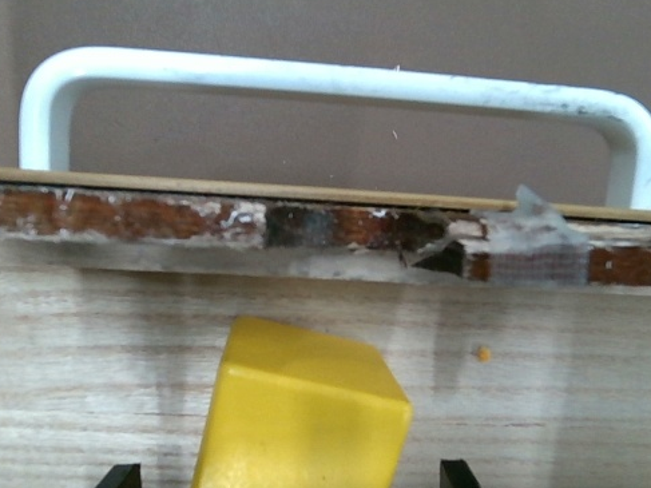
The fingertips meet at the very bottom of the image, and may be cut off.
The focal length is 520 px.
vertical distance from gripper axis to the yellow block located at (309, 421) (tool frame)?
Up by 30 mm.
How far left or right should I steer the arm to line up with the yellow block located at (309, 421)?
Right by 7 mm.
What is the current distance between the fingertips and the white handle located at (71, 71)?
About 128 mm.
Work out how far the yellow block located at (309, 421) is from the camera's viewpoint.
About 126 mm.
